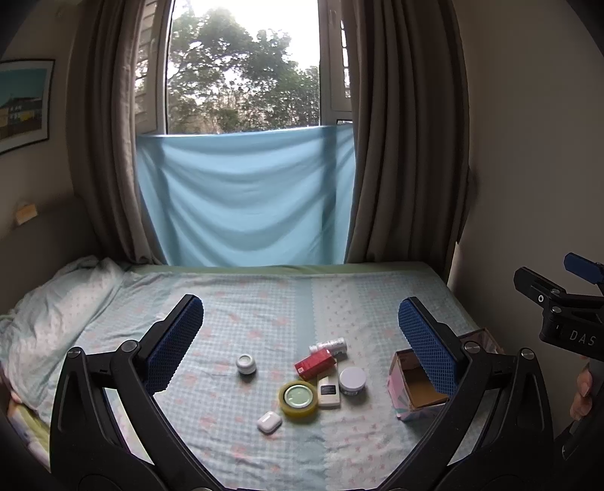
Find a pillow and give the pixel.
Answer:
(49, 314)

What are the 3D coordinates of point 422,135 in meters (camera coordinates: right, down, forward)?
(0.526, -0.422, 0.858)

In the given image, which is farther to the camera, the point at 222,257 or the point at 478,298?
the point at 222,257

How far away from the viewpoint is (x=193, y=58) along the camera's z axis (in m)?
0.899

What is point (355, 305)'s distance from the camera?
0.805 meters

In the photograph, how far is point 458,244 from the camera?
98.9cm

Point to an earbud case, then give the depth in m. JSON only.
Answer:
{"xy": [269, 422], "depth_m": 0.404}

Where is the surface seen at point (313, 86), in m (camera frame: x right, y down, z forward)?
(0.059, -0.723, 0.999)

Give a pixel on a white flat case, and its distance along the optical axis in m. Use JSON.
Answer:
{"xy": [327, 391], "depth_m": 0.490}

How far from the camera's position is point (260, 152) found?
1.086m

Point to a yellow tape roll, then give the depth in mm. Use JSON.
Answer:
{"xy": [298, 399], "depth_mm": 455}

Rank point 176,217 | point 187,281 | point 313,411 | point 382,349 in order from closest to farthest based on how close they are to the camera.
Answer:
1. point 313,411
2. point 382,349
3. point 187,281
4. point 176,217

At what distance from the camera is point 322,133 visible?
105.6 centimetres

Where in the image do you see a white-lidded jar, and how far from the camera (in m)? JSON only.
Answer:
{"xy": [352, 380], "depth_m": 0.483}

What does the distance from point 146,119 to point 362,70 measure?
114.4 centimetres

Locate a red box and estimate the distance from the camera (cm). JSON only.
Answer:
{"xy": [314, 363], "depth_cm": 54.0}

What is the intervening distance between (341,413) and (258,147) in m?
1.113

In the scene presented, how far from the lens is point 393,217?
1.024 meters

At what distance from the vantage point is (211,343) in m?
0.643

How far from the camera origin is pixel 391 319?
72.1 cm

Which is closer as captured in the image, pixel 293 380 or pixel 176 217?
pixel 293 380

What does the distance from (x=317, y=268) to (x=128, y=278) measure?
3.056ft

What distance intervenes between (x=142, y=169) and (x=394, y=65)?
1365mm
